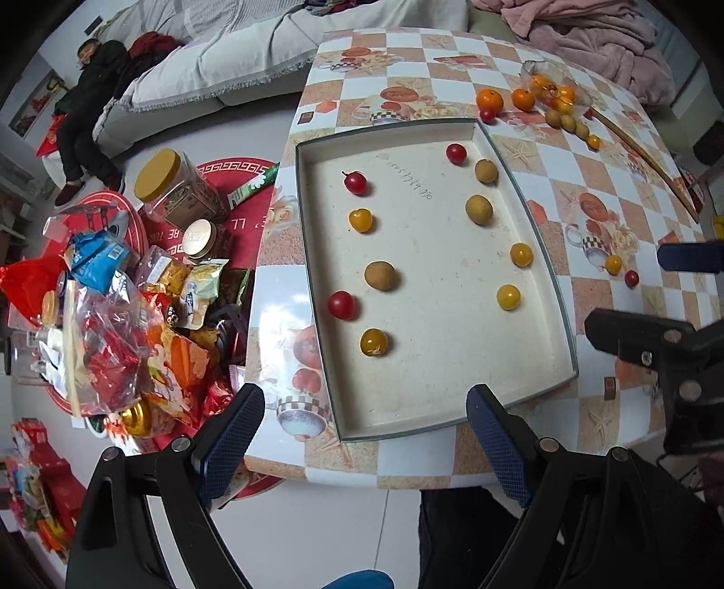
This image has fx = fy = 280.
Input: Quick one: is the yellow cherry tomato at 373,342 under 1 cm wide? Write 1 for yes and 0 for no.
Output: 0
